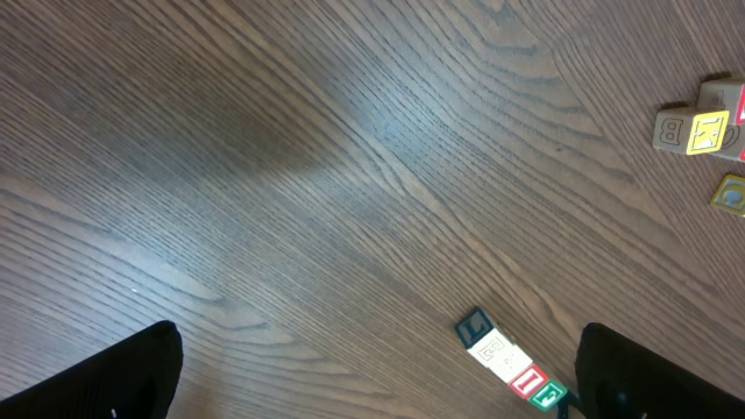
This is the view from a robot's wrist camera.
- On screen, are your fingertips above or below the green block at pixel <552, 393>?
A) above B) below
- A
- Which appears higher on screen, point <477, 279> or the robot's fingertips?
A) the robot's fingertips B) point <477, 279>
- B
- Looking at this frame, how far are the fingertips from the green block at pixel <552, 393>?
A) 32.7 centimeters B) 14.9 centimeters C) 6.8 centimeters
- A
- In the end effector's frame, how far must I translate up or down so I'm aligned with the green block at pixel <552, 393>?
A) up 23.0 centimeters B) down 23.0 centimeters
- B
